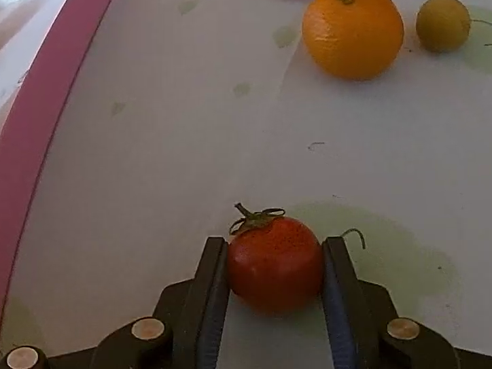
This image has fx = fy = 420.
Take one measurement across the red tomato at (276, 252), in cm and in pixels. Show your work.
Physical span ≈ 3.0 cm
Endpoints: (270, 313), (281, 210)
Span in pixels = √((281 - 270)² + (313 - 210)²) = 104 px
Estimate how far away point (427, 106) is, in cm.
15.5
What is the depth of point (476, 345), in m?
0.103
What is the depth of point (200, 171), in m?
0.158
